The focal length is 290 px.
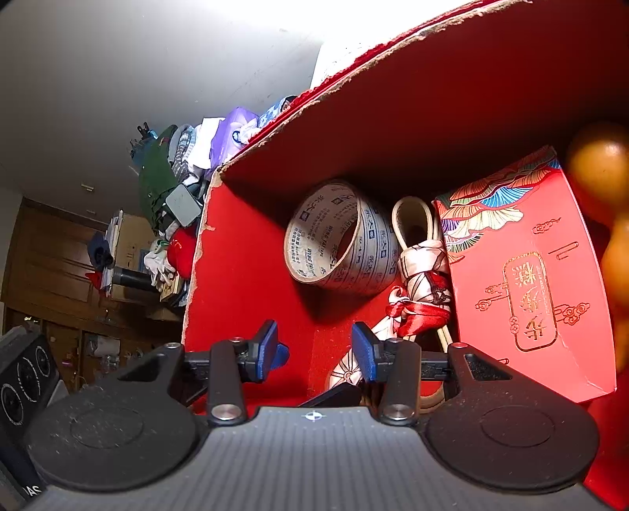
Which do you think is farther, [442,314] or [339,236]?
[339,236]

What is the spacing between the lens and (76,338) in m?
1.78

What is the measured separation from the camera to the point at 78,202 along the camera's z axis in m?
1.47

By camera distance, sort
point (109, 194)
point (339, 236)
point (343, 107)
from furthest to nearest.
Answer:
point (109, 194)
point (339, 236)
point (343, 107)

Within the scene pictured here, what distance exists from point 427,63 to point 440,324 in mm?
137

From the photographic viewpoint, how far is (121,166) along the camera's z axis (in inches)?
40.29

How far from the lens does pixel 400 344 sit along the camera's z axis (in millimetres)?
92

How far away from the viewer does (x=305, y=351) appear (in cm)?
27.2

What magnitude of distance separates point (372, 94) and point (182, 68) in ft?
2.16

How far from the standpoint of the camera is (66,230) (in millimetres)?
1703

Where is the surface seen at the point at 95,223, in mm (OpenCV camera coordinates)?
(-1730, -245, 1814)

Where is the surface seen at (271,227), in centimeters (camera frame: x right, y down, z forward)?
(-4.1, -2.5, 26.3)

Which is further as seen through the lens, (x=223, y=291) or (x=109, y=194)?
(x=109, y=194)

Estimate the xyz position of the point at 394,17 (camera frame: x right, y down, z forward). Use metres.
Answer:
(0.116, -0.352, 0.318)

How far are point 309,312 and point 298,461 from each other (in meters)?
0.24

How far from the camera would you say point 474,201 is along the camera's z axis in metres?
0.15

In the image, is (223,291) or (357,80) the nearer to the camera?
(357,80)

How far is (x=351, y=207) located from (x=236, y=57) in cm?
51.3

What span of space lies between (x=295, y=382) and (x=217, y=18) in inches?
24.84

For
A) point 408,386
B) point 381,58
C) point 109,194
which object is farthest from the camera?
point 109,194

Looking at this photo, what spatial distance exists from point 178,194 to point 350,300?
48.8cm

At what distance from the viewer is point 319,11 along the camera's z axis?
0.40 meters

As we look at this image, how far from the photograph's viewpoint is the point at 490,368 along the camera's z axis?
0.07m
